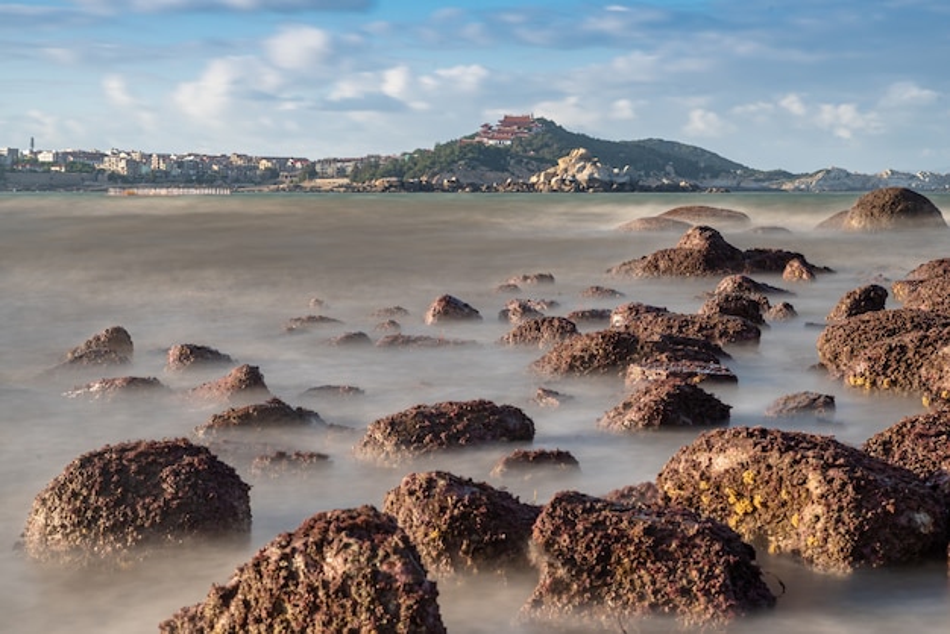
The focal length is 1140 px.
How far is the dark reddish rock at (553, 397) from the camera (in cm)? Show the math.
Endpoints: (536, 391), (572, 399)
True span ≈ 28.0 cm
Span in the image = √((572 - 536)² + (399 - 391)²) = 37 px
Depth = focal length × true span / span in the image = 1140 × 28.0 / 37 = 862.7 cm
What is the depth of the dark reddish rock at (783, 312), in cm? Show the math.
Endpoints: (765, 315), (796, 310)
True span ≈ 37.1 cm
Span in the image = √((796 - 765)² + (315 - 310)²) = 31 px
Depth = focal length × true span / span in the image = 1140 × 37.1 / 31 = 1364.3 cm
